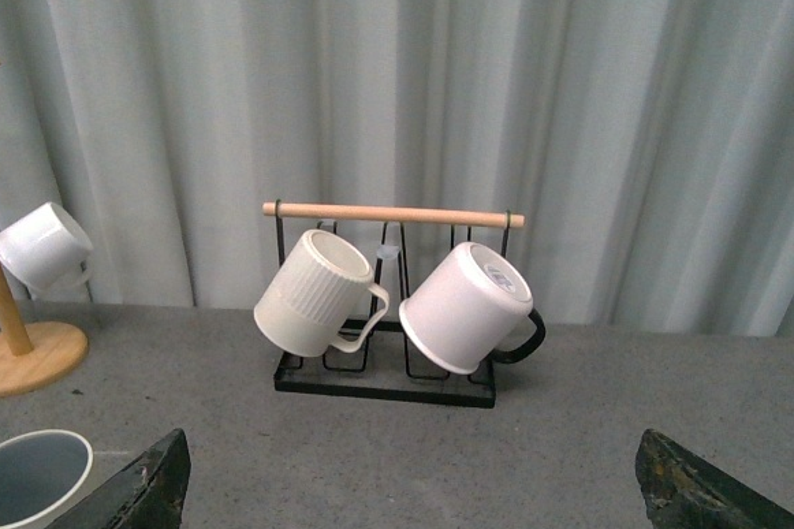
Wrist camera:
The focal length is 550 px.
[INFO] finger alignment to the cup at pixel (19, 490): 9.4 in to the left; 8.4 in down
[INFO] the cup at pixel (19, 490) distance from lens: 14.5 in
